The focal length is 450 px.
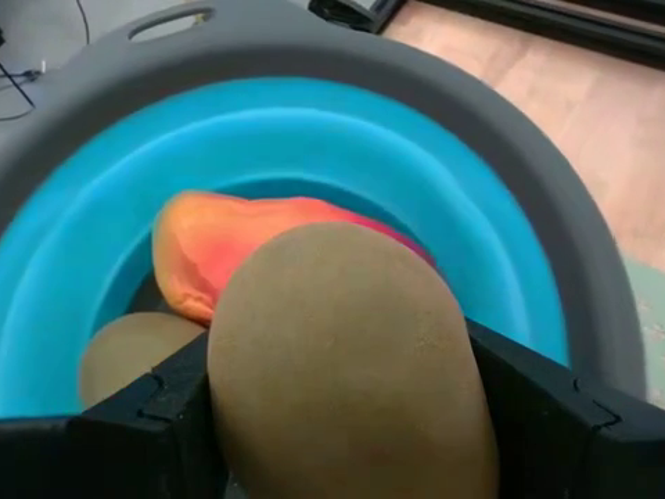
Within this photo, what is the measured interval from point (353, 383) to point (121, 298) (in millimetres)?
123

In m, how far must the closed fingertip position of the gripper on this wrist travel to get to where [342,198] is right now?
0.066

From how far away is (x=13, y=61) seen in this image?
6.174 feet

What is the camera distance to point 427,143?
5.76 inches

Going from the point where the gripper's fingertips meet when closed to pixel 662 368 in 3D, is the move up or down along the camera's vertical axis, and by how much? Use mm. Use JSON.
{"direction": "down", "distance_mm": 59}

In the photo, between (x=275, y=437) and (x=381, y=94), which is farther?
(x=381, y=94)

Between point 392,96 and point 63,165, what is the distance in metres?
0.118

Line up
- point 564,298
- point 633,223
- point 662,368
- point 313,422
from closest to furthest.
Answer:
1. point 313,422
2. point 564,298
3. point 662,368
4. point 633,223

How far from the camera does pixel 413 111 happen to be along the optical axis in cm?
14.7

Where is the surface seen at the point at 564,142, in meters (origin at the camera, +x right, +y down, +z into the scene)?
(0.200, -0.093, 0.398)

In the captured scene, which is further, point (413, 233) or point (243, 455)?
point (413, 233)

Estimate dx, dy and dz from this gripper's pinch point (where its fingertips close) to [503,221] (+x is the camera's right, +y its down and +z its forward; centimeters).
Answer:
(4.4, -2.8, 1.8)

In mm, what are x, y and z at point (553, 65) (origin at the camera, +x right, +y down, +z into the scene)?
(208, -173, 435)

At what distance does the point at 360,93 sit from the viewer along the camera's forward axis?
154mm

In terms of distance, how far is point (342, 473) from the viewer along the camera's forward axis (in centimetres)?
6.9

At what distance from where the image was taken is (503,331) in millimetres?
125

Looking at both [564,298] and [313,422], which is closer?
[313,422]

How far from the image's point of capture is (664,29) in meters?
0.427

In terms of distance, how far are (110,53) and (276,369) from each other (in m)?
0.144

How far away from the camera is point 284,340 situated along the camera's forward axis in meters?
0.071

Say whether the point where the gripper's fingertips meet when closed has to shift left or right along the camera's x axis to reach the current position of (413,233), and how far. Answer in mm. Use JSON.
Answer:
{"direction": "right", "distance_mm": 23}

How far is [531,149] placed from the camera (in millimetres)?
121

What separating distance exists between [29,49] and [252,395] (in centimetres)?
244.5

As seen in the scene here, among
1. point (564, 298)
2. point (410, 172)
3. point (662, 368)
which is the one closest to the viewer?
point (564, 298)

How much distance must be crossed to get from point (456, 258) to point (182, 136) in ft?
0.354

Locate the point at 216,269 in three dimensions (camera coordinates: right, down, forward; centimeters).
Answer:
(-3.7, 0.6, 14.1)

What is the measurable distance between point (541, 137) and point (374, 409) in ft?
0.293
